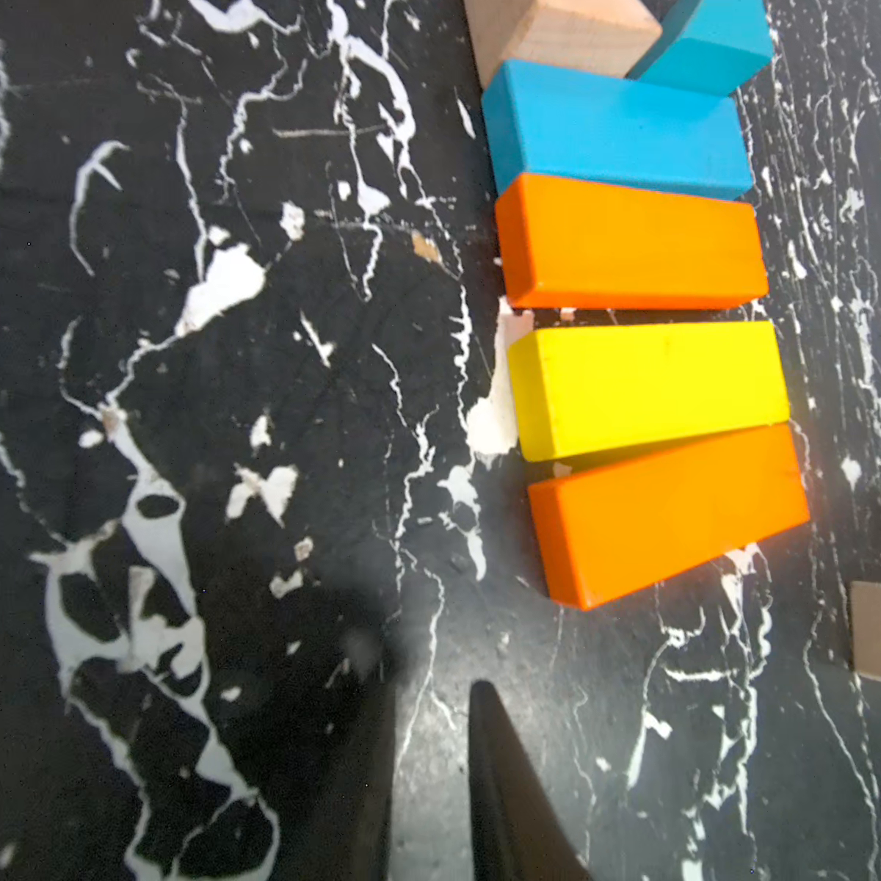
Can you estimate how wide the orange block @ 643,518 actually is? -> about 1.2 inches
